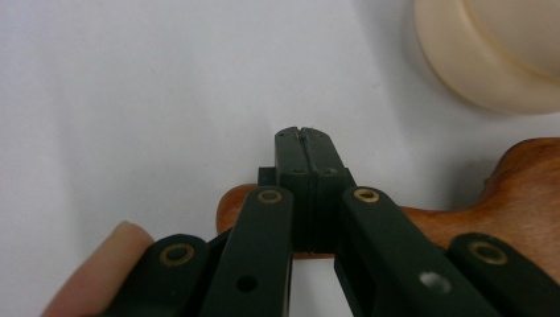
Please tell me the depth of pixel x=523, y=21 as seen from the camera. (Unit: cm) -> 9.7
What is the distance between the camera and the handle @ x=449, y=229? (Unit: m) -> 0.096
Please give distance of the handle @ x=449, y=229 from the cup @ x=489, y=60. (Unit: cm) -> 7.5
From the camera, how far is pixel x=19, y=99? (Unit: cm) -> 13.4
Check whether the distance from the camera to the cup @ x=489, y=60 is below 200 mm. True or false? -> true
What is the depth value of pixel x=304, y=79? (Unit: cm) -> 14.7
